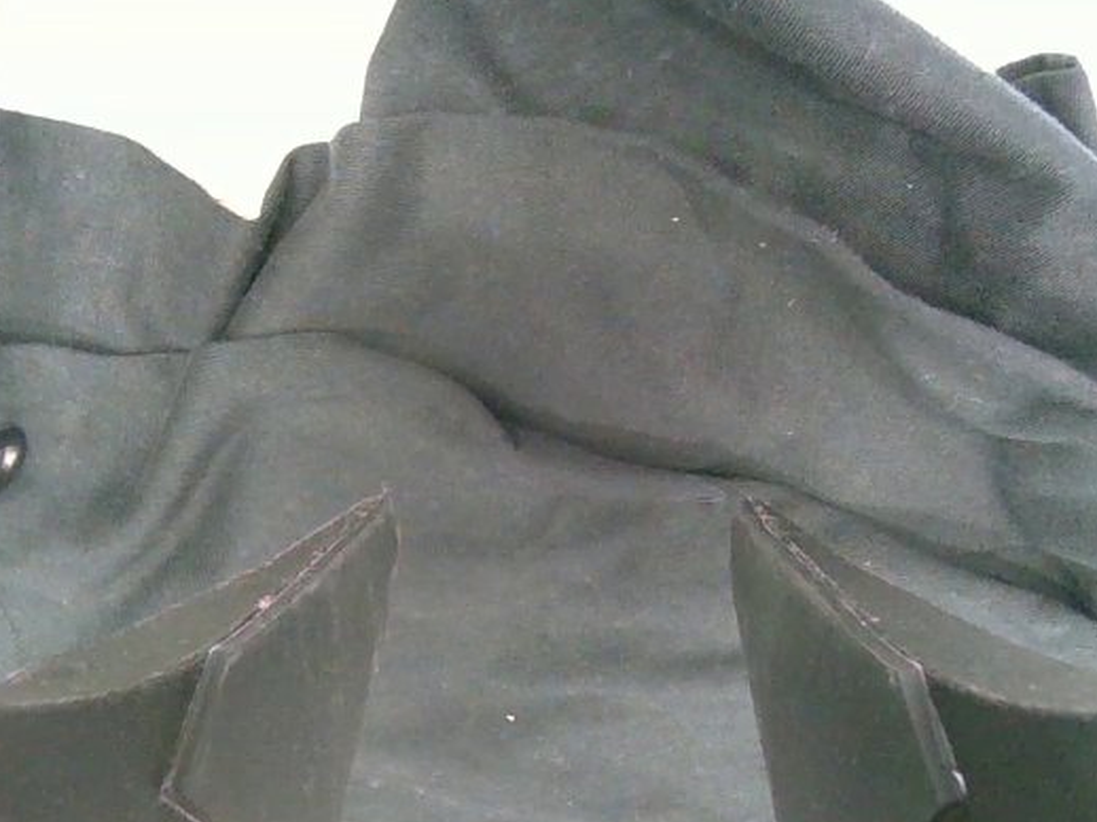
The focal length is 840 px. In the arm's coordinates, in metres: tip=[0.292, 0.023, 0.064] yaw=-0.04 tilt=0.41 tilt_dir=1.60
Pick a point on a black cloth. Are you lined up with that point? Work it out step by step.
Black cloth: at (668, 236)
Going straight down, the gripper lands at: (568, 411)
Error right in the picture ≈ 0.019 m
Error up in the picture ≈ 0.041 m
Picture right, in the arm's axes = (cos(yaw), sin(yaw)) = (cos(-0.04), sin(-0.04)) = (0.999, -0.040)
Picture up, in the arm's axes = (-sin(yaw), cos(yaw)) = (0.040, 0.999)
Move = error right × picture right + error up × picture up = 0.019 × (0.999, -0.040) + 0.041 × (0.040, 0.999) = (0.021, 0.040) m
New position = tip + move = (0.292, 0.023) + (0.021, 0.040) = (0.313, 0.063) m
Distance to move = √(0.021² + 0.040²) = 0.045 m
Lined up (within 0.02 m)? 0.045 ≥ 0.02, so no
